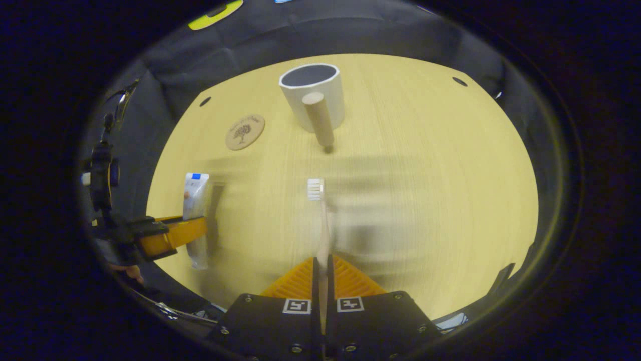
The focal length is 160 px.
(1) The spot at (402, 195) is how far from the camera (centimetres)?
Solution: 18.0 cm
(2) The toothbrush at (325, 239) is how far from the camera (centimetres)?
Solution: 15.8 cm
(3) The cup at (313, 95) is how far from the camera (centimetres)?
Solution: 13.3 cm
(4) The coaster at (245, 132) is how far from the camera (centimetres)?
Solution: 26.2 cm
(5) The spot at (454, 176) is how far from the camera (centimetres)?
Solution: 17.1 cm
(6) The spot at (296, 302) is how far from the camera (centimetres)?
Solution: 6.7 cm
